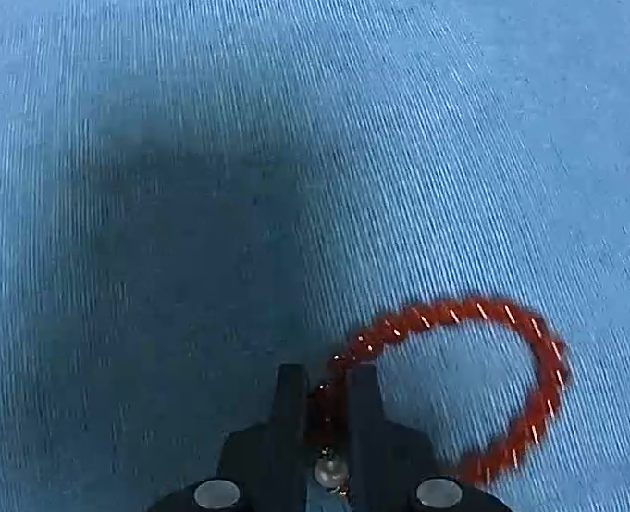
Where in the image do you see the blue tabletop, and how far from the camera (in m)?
(424, 62), 0.173 m

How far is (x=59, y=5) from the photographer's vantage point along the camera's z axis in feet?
0.563

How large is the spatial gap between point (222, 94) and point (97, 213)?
0.050 meters

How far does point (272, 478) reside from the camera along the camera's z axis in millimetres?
88

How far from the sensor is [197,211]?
0.146 meters

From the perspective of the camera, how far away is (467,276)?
14.6cm

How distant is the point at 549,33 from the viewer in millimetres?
186

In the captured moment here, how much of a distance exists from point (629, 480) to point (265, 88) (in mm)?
152

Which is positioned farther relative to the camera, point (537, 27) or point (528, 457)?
point (537, 27)

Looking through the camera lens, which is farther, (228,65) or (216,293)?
(228,65)

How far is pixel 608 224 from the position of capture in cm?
15.6

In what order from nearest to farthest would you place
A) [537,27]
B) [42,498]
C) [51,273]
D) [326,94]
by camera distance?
1. [42,498]
2. [51,273]
3. [326,94]
4. [537,27]

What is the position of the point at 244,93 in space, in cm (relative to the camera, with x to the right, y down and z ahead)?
(-2.1, -4.8, 16.2)

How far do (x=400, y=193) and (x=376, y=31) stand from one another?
0.202 ft

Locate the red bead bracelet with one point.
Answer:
(527, 357)

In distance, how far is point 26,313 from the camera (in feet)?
0.429

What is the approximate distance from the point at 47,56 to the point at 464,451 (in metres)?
0.169

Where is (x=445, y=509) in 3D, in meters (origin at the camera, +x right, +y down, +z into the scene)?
(0.019, 0.038, 0.077)

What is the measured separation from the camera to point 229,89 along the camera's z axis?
6.39 inches
